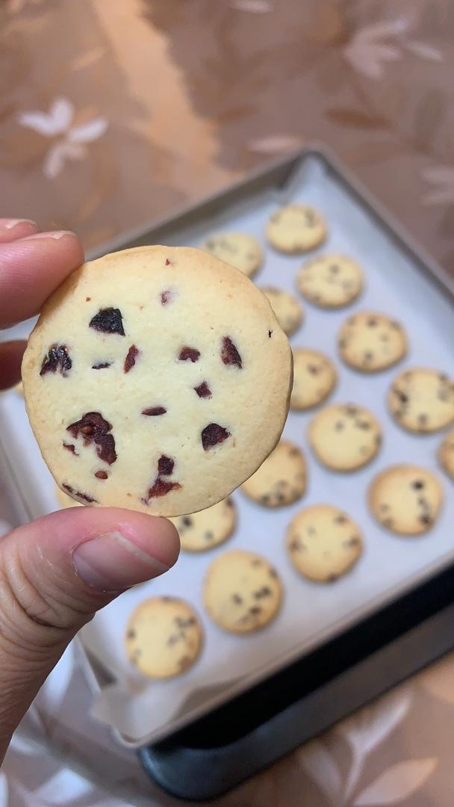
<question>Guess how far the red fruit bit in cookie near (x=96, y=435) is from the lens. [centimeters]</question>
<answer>14.8 cm</answer>
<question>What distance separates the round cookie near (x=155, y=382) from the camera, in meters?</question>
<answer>0.145 m</answer>
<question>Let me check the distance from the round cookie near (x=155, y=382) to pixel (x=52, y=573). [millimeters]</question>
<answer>38 mm</answer>
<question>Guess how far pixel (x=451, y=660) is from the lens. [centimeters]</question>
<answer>21.7 cm</answer>
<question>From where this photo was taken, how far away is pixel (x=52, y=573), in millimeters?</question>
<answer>146 mm</answer>
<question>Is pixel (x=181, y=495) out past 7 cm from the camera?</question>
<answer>yes</answer>
